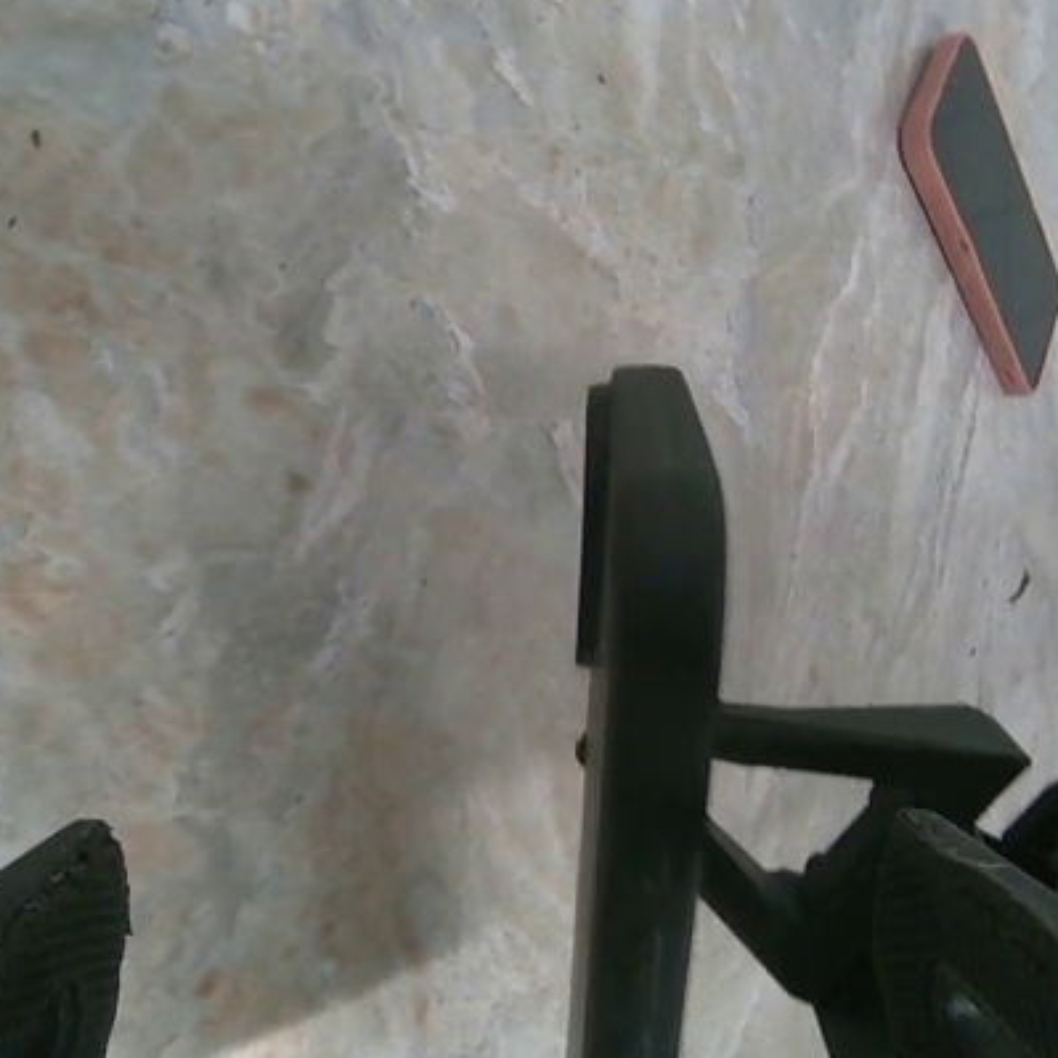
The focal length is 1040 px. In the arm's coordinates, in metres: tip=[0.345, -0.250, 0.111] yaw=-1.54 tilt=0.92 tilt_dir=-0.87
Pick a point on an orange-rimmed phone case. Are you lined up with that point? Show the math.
Orange-rimmed phone case: pixel (1016, 364)
Going straight down, the gripper lands at: (43, 742)
Error right in the image ~ 0.408 m
Error up in the image ~ 0.112 m
Image right, in the arm's axes = (cos(yaw), sin(yaw)) = (cos(-1.54), sin(-1.54)) = (0.031, -1.000)
Image up, in the arm's axes = (-sin(yaw), cos(yaw)) = (1.000, 0.031)
Move = error right * image right + error up * image up = 0.408 * (0.031, -1.000) + 0.112 * (1.000, 0.031) = (0.125, -0.405) m
Target = tip + move = (0.345, -0.250) + (0.125, -0.405) = (0.470, -0.655) m
Length of the move = sqrt(0.125**2 + (-0.405)**2) = 0.424 m
Lined up (within 0.02 m)? 0.424 >= 0.02, so no
